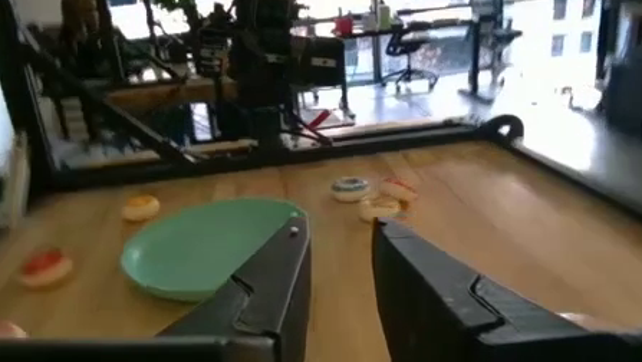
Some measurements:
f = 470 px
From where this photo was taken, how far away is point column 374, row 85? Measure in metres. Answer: ~3.870 m
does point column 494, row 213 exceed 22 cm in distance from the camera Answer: Yes
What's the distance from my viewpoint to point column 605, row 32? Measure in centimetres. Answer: ~359.2 cm
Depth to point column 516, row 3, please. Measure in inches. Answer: ~148.2 in
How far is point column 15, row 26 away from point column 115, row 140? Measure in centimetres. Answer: ~22.5 cm
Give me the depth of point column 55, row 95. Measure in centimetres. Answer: ~69.8 cm
